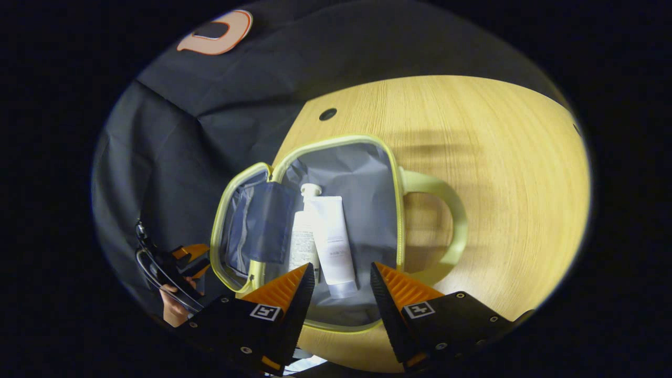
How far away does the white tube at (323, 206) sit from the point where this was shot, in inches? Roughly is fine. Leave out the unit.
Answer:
9
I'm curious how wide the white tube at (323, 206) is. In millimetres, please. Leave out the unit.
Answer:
44
